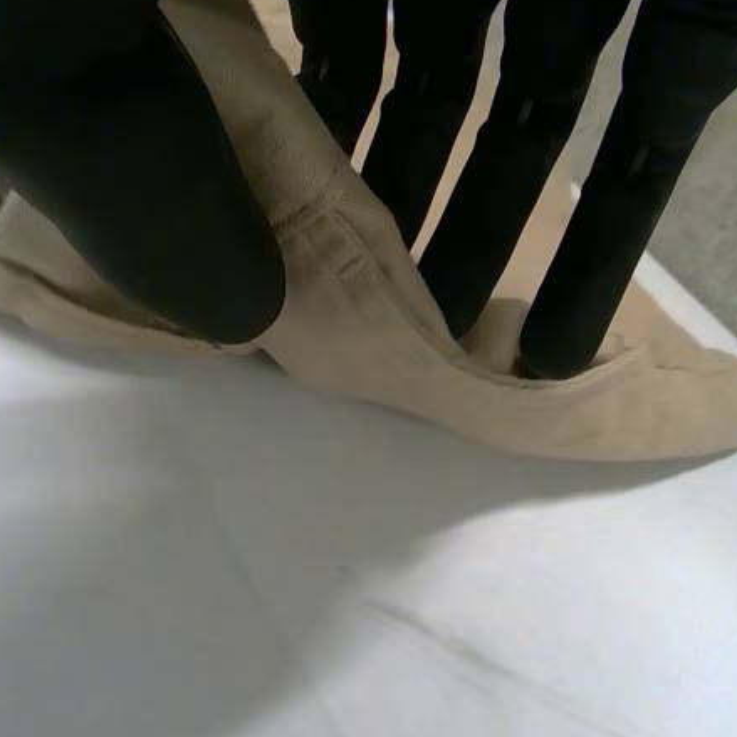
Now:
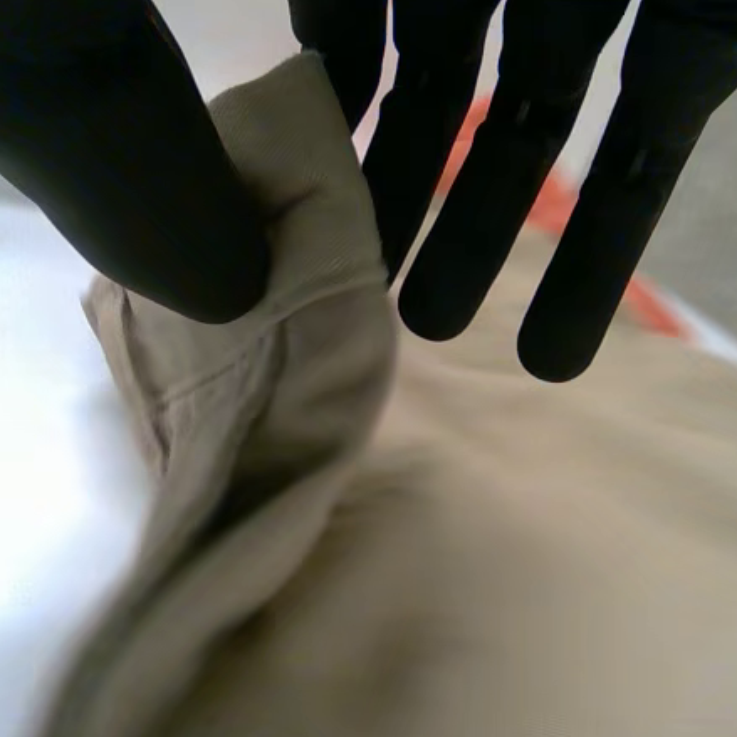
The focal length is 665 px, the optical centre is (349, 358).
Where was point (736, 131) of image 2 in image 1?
out of view
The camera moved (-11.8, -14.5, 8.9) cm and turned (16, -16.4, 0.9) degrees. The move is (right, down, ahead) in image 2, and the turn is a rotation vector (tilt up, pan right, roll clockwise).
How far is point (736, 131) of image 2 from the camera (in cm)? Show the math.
In image 1: out of view, so can't triangulate
Estimated depth ≈ 68.6 cm
